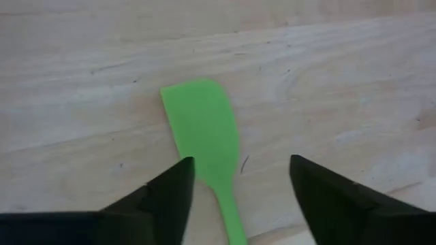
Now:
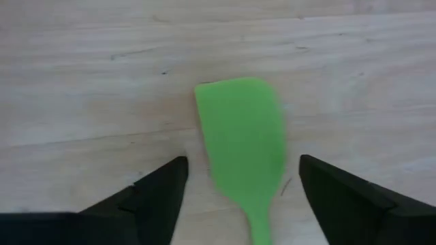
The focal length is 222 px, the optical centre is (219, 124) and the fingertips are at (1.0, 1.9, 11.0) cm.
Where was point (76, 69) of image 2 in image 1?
[64, 82]
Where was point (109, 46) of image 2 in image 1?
[88, 64]
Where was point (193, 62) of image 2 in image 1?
[156, 72]
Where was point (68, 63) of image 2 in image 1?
[57, 78]
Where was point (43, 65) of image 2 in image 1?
[37, 81]
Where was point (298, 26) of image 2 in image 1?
[235, 38]
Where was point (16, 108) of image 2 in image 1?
[16, 116]
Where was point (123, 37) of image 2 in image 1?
[99, 57]
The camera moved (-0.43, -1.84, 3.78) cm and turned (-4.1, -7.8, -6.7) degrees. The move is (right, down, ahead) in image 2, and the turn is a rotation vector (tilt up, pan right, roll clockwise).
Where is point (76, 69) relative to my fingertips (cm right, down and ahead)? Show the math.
Same point in image 1: (64, 82)
Lens distortion: small
Corrected for the turn = (64, 82) rotated by (4.1, 7.8, 6.7) degrees = (109, 54)
Parallax in x = 109 - 76 = 33 px
Pixels from centre = 109 - 219 = -110 px
Depth = (focal length * move right - pixels from centre * move ahead) / parallax = (222 * (-0.43) - (-110) * 3.78) / 33 = (-95.46 - (-415.8)) / 33 = 320.34 / 33 = 9.7 cm
Right of the camera = (x - centre x) * depth / focal length = (76 - 219) * 9.7 / 222 = -6.2 cm
Down from the camera = (y - centre y) * depth / focal length = (69 - 124) * 9.7 / 222 = -2.4 cm
From the fingertips = (right, down, depth) - fingertips = (-6.2, -2.4, 9.7) - (1.0, 1.9, 11.0) = (-7.2, -4.3, -1.3) cm
If I closed now, would that point be between the fingertips? no
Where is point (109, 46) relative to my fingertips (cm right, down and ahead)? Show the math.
Same point in image 1: (88, 64)
Lens distortion: small
Corrected for the turn = (88, 64) rotated by (4.1, 7.8, 6.7) degrees = (132, 38)
Parallax in x = 132 - 109 = 23 px
Pixels from centre = 132 - 219 = -87 px
Depth = (focal length * move right - pixels from centre * move ahead) / parallax = (222 * (-0.43) - (-87) * 3.78) / 23 = (-95.46 - (-328.86)) / 23 = 233.4 / 23 = 10.1 cm
Right of the camera = (x - centre x) * depth / focal length = (109 - 219) * 10.1 / 222 = -5.0 cm
Down from the camera = (y - centre y) * depth / focal length = (46 - 124) * 10.1 / 222 = -3.5 cm
From the fingertips = (right, down, depth) - fingertips = (-5.0, -3.5, 10.1) - (1.0, 1.9, 11.0) = (-6.0, -5.4, -0.9) cm
If I closed now, would that point be between the fingertips? no
